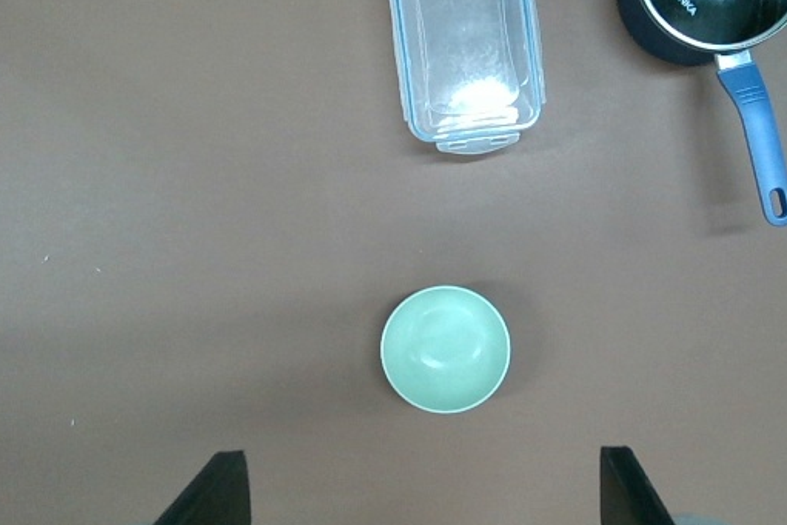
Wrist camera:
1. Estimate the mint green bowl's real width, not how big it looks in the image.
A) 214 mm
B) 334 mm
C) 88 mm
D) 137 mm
D
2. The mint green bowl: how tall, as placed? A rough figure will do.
19 mm
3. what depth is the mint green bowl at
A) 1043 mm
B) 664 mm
B
